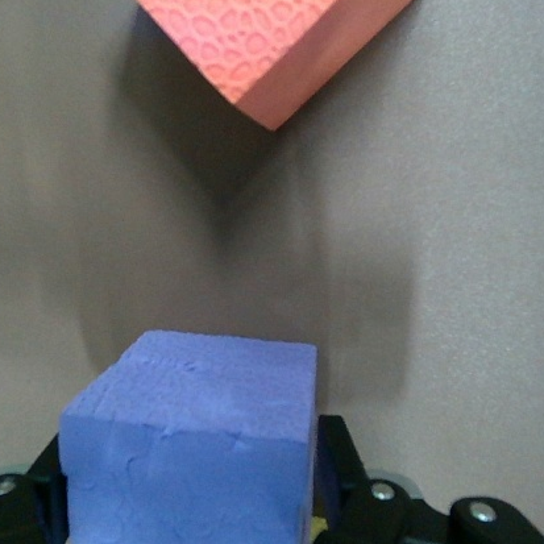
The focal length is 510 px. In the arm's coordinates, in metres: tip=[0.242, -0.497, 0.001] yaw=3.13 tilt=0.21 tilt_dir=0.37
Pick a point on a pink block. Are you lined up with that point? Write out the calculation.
Pink block: pixel (269, 15)
Going straight down, the gripper lands at: (207, 451)
Offset right in the picture ≈ 0.029 m
Offset up in the picture ≈ 0.116 m
Picture right, in the arm's axes = (cos(yaw), sin(yaw)) = (cos(3.13), sin(3.13)) = (-1.000, 0.012)
Picture up, in the arm's axes = (-sin(yaw), cos(yaw)) = (-0.012, -1.000)
Move = offset right * picture right + offset up * picture up = 0.029 * (-1.000, 0.012) + 0.116 * (-0.012, -1.000) = (-0.030, -0.116) m
Goal = tip + move = (0.242, -0.497) + (-0.030, -0.116) = (0.212, -0.613) m
Length of the move = sqrt((-0.030)^2 + (-0.116)^2) = 0.120 m
Lined up (within 0.02 m)? 0.120 >= 0.02, so no
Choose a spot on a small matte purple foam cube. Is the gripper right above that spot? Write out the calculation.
Small matte purple foam cube: pixel (187, 447)
Going straight down, the gripper lands at: (207, 451)
Offset right in the picture ≈ 0.009 m (measured in the arm's xy plane; from this camera angle, the point appears left of the landing spot)
Offset up in the picture ≈ 0.028 m
Picture right, in the arm's axes = (cos(yaw), sin(yaw)) = (cos(3.13), sin(3.13)) = (-1.000, 0.012)
Picture up, in the arm's axes = (-sin(yaw), cos(yaw)) = (-0.012, -1.000)
Move = offset right * picture right + offset up * picture up = 0.009 * (-1.000, 0.012) + 0.028 * (-0.012, -1.000) = (-0.009, -0.028) m
Goal = tip + move = (0.242, -0.497) + (-0.009, -0.028) = (0.233, -0.525) m
Length of the move = sqrt((-0.009)^2 + (-0.028)^2) = 0.029 m
Lined up (within 0.02 m)? 0.029 >= 0.02, so no
